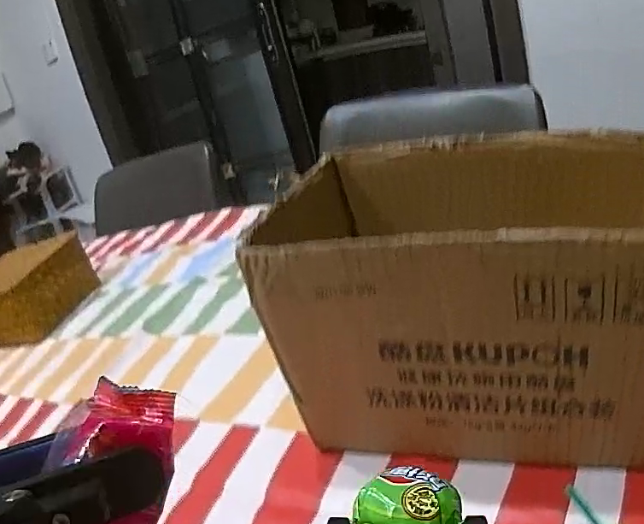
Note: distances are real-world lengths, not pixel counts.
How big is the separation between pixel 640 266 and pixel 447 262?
80mm

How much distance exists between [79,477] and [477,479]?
9.07 inches

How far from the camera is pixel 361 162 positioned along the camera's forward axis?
371mm

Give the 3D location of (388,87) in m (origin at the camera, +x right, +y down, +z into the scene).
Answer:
(0.402, -1.193, 3.422)

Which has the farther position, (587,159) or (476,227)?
(476,227)

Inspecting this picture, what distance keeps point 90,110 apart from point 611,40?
181.2 centimetres

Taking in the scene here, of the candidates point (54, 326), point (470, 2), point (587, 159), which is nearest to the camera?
point (587, 159)

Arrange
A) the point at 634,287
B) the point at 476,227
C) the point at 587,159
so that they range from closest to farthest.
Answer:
the point at 634,287, the point at 587,159, the point at 476,227

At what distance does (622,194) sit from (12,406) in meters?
0.648

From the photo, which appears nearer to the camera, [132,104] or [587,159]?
[587,159]

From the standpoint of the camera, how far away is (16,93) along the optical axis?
204.2 cm

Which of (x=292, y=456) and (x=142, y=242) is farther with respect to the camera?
(x=142, y=242)

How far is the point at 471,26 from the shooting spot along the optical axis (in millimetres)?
1390

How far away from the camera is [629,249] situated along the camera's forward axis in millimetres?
180

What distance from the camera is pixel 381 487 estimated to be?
108 millimetres

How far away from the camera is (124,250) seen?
888mm

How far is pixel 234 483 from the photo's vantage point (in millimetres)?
328

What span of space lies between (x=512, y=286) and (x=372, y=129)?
0.668 meters

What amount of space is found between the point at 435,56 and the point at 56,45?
1.456 metres

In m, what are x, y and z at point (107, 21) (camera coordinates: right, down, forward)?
(-0.861, -0.987, 1.818)

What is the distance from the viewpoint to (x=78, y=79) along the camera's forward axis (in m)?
1.873

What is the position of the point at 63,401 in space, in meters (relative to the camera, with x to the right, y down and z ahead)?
(-0.281, 0.130, 0.503)

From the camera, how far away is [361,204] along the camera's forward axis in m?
0.387
